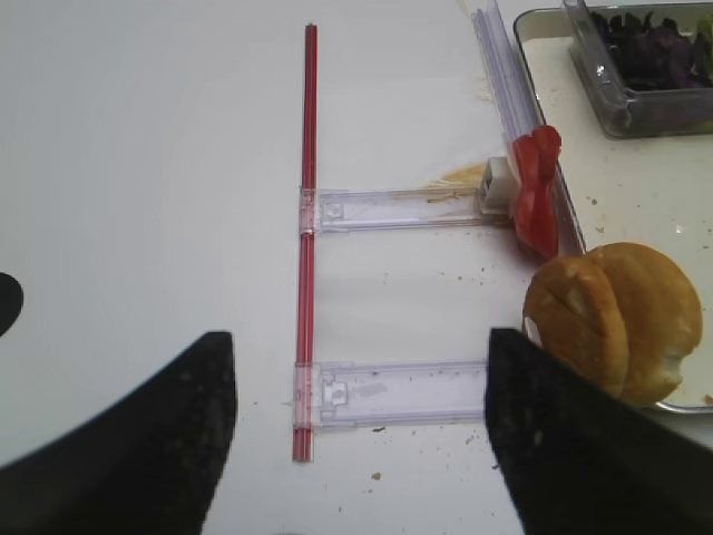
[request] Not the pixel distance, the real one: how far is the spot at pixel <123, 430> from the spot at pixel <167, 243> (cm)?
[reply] 33.4 cm
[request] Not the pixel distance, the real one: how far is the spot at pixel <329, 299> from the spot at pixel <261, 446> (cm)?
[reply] 10.1 cm
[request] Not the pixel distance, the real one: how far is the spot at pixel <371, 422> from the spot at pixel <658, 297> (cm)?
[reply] 16.8 cm
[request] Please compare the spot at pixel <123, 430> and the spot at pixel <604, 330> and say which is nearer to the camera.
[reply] the spot at pixel <123, 430>
